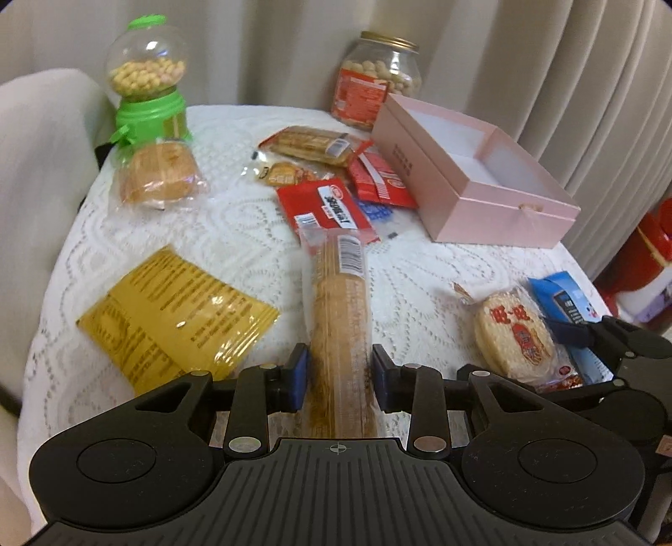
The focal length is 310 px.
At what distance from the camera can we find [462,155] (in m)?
0.433

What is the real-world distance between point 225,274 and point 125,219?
0.341 ft

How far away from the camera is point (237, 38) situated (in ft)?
1.042

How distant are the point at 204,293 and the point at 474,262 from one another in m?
0.237

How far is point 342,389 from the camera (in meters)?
0.126

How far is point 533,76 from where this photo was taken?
1.215 feet

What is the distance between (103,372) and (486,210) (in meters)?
0.316

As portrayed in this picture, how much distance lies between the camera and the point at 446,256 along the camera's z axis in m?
0.278

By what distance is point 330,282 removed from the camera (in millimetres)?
161

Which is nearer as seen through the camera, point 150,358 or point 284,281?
point 150,358

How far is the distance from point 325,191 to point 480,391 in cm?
22.4

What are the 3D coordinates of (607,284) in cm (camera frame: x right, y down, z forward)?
(122.6, 4.1, 107.0)

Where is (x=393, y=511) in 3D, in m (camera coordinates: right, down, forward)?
(0.009, 0.040, 0.043)

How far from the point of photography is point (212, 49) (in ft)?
1.015

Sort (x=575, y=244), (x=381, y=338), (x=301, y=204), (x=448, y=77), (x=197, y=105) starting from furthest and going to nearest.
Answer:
(x=575, y=244) > (x=448, y=77) > (x=197, y=105) > (x=301, y=204) > (x=381, y=338)

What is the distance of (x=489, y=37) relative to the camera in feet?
1.194

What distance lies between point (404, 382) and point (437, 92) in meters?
0.501

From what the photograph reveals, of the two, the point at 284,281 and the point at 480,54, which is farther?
the point at 480,54

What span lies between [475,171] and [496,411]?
425mm

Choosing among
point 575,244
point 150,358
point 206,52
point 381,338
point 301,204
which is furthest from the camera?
point 575,244

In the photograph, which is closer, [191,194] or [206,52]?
[191,194]

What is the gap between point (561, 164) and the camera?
50.3 cm

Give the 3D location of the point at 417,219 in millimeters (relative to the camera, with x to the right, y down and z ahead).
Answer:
(73, -54, 297)
